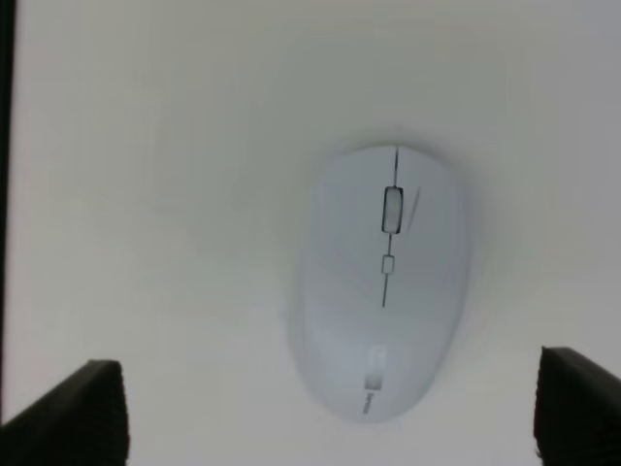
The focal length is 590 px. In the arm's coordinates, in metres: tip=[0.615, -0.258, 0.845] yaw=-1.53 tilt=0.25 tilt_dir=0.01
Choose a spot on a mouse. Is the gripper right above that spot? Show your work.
Mouse: at (382, 280)
Going straight down, the gripper lands at: (308, 272)
Offset right in the image ≈ 0.027 m
Offset up in the image ≈ -0.002 m
Image right, in the arm's axes = (cos(yaw), sin(yaw)) = (cos(-1.53), sin(-1.53)) = (0.041, -0.999)
Image up, in the arm's axes = (-sin(yaw), cos(yaw)) = (0.999, 0.041)
Move = offset right * image right + offset up * image up = 0.027 * (0.041, -0.999) + (-0.002) * (0.999, 0.041) = (-0.001, -0.027) m
New position = tip + move = (0.615, -0.258) + (-0.001, -0.027) = (0.614, -0.285) m
Length of the move = sqrt((-0.001)^2 + (-0.027)^2) = 0.027 m
Lined up (within 0.02 m)? 0.027 >= 0.02, so no
